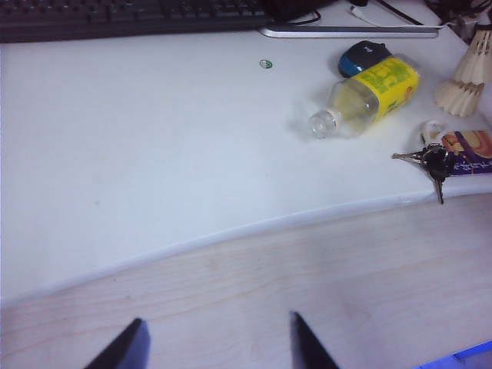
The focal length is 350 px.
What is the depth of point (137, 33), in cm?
47.0
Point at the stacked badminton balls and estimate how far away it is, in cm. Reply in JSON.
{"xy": [463, 86], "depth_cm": 46.2}
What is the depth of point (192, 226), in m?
0.324
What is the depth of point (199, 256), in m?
0.366
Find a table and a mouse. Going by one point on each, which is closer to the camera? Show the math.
Table: pixel (154, 154), depth ≈ 36.5 cm
Mouse: pixel (363, 54), depth ≈ 47.4 cm
Comparison: 36.5 < 47.4
Closer: table
